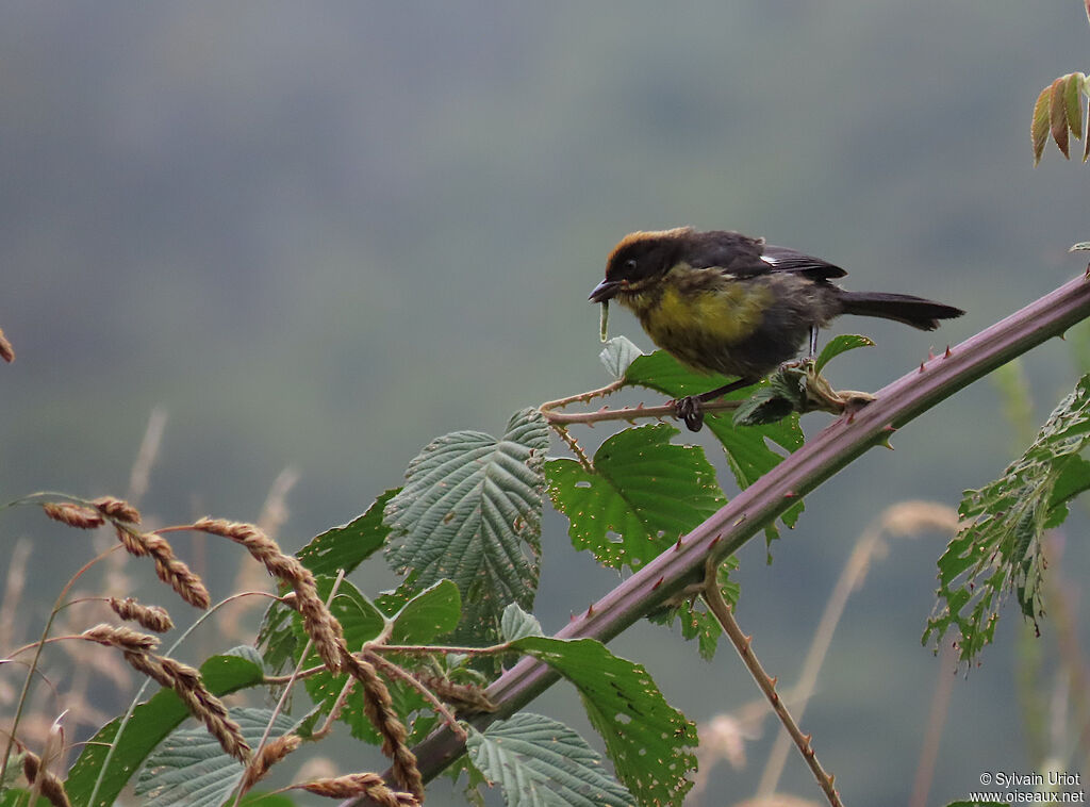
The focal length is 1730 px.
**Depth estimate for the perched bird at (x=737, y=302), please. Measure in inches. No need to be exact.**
31 in or so.

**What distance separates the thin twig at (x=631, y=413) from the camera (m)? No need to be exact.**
About 0.58 m.

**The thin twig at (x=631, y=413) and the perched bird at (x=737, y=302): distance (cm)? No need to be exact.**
It comes to 21 cm.

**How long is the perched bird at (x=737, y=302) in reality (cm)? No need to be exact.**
It comes to about 17 cm.

